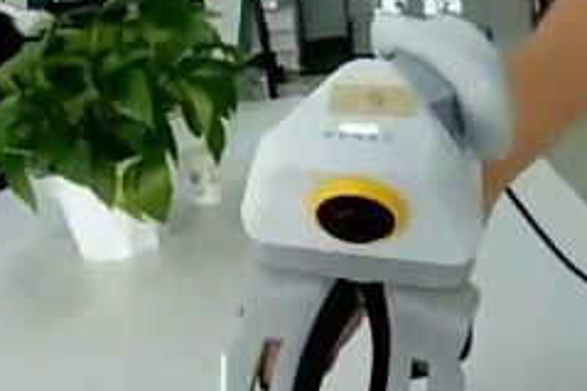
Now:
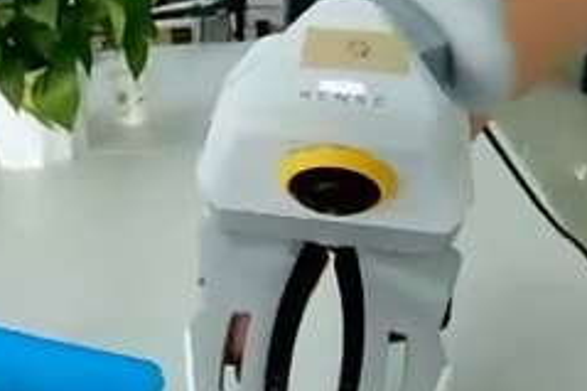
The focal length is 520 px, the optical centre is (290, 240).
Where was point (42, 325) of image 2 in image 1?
out of view
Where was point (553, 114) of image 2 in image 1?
[575, 131]
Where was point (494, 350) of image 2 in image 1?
out of view
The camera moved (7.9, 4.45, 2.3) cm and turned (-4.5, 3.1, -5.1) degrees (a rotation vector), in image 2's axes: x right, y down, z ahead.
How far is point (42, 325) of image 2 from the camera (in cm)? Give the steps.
Match in image 1: out of view, so can't triangulate
Depth ≈ 32.1 cm
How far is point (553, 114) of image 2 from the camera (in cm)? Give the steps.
Match in image 1: (575, 131)
Lens distortion: too large to triangulate
Depth ≈ 424.6 cm
